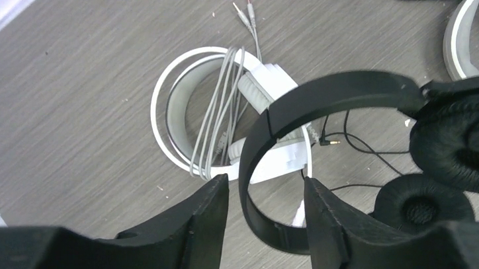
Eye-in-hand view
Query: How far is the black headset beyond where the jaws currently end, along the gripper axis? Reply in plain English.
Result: About 16 millimetres.
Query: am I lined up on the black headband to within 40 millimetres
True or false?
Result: False
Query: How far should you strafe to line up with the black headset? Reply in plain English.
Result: 86 millimetres to the right to line up with the black headset.
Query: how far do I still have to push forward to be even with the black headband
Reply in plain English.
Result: 18 millimetres from the fingertips.
